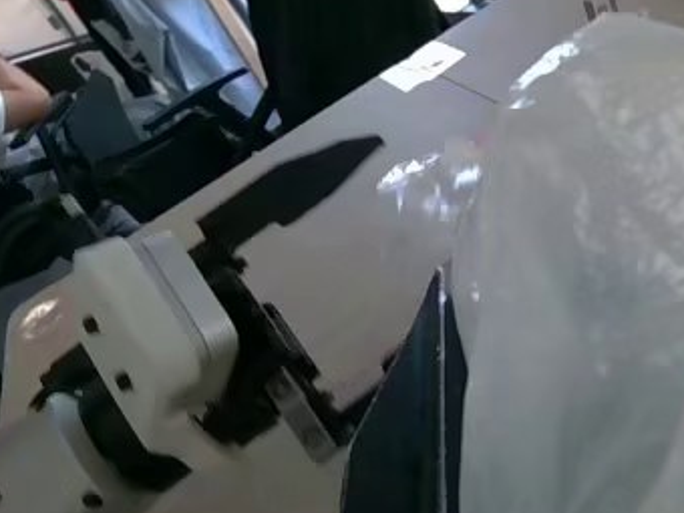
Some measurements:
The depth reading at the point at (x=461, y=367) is 0.072 m.
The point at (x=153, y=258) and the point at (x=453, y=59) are 0.505 m apart.
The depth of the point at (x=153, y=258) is 0.236 m.
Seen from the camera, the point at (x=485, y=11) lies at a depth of 0.715 m.
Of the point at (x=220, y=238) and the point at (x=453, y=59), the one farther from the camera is the point at (x=453, y=59).
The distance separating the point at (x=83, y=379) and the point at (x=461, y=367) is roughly 0.222 m.
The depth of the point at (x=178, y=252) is 0.240 m.
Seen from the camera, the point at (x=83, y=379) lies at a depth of 0.270 m.
